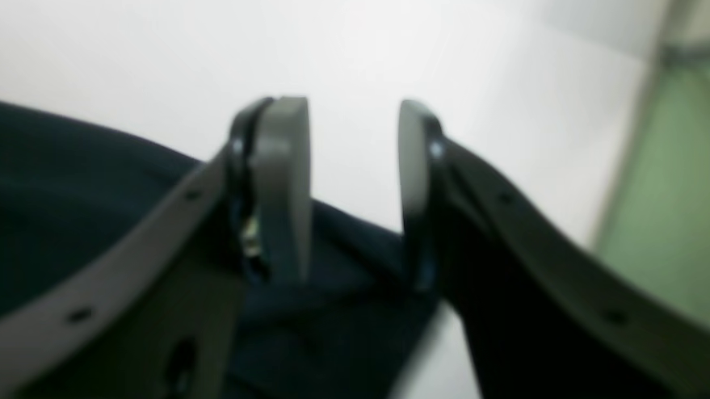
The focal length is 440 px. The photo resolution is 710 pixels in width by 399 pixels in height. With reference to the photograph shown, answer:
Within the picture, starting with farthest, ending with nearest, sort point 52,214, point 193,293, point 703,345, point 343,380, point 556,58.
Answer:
1. point 556,58
2. point 343,380
3. point 52,214
4. point 193,293
5. point 703,345

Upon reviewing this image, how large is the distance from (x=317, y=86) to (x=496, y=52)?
12.8 cm

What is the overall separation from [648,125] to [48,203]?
15.20 inches

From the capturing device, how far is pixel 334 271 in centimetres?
21.5

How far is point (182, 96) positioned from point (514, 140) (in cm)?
21.0

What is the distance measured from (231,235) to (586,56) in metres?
0.320

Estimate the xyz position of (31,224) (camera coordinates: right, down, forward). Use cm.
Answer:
(-11.7, 0.9, 16.0)

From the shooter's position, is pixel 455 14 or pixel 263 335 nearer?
pixel 263 335

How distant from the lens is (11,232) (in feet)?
0.515

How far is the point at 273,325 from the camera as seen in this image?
0.664 ft

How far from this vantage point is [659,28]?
1.172 feet

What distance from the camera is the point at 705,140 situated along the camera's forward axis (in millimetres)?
396

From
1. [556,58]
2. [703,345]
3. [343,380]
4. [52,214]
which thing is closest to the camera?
[703,345]

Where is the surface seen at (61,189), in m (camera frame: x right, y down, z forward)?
(-0.108, -0.004, 0.162)

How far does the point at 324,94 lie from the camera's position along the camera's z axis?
21.8cm

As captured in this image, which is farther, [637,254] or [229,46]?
[637,254]

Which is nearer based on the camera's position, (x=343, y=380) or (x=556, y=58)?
(x=343, y=380)

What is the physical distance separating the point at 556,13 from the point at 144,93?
0.879ft

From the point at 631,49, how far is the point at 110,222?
0.379m

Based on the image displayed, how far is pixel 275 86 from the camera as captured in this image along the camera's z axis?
8.07 inches

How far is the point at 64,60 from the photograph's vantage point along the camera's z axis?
0.531 ft

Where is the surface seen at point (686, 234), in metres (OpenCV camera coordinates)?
(0.289, 0.030, 0.389)

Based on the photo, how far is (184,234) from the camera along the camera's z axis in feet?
0.240
